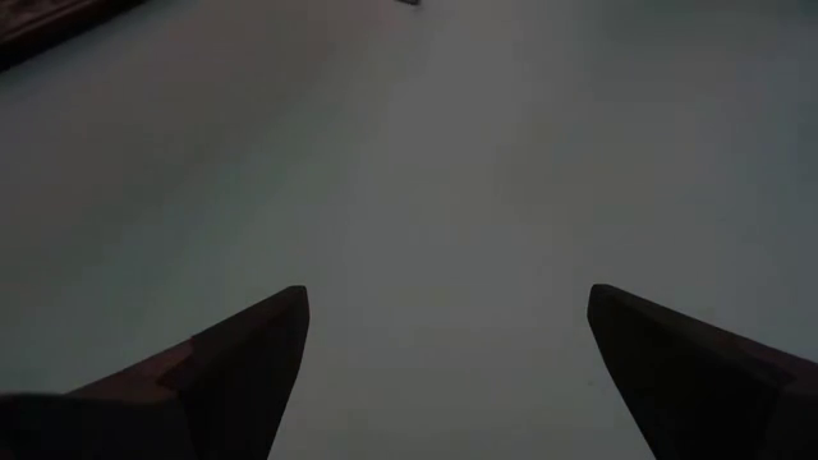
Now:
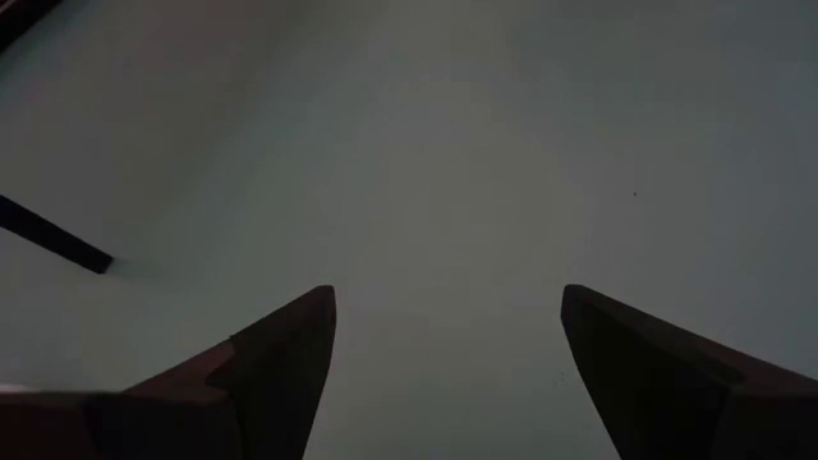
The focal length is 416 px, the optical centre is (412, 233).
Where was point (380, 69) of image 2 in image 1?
[341, 181]
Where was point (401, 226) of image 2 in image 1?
[318, 373]
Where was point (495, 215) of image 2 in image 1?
[427, 376]
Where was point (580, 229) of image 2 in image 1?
[522, 411]
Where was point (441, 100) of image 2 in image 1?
[398, 226]
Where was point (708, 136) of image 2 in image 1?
hidden
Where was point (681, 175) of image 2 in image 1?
hidden
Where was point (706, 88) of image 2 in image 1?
[682, 260]
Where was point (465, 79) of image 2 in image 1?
[428, 207]
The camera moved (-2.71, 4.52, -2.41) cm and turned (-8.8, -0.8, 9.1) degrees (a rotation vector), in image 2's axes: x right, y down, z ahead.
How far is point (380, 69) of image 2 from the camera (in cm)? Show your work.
In image 1: (341, 181)
Lens distortion: small
Corrected for the turn = (341, 181) rotated by (8.8, 0.8, -9.1) degrees = (332, 127)
Shift in y = 127 - 69 = 58 px
Pixels from centre = 127 - 233 = -106 px
Depth = (focal length × move down - pixels from centre × move ahead) / shift = (416 × 4.52 - (-106) × (-2.41)) / 58 = (1880.32 - 255.46) / 58 = 1624.86 / 58 = 28.0 cm
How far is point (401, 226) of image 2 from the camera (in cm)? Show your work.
In image 1: (318, 373)
Lens distortion: small
Corrected for the turn = (318, 373) rotated by (8.8, 0.8, -9.1) degrees = (345, 317)
Shift in y = 317 - 226 = 91 px
Pixels from centre = 317 - 233 = 84 px
Depth = (focal length × move down - pixels from centre × move ahead) / shift = (416 × 4.52 - 84 × (-2.41)) / 91 = (1880.32 - (-202.44)) / 91 = 2082.76 / 91 = 22.9 cm
